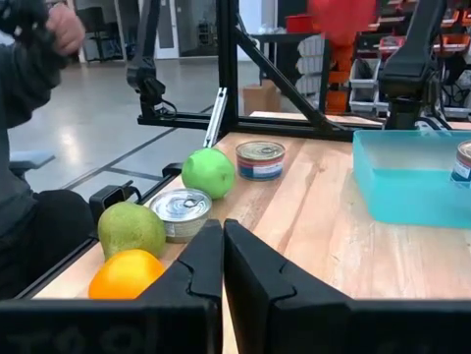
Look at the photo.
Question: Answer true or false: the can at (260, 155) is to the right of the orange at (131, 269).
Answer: true

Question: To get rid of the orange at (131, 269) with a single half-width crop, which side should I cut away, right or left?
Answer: left

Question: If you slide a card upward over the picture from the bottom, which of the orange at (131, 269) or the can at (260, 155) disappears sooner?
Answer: the orange

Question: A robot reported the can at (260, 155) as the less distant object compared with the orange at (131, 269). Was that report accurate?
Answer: no

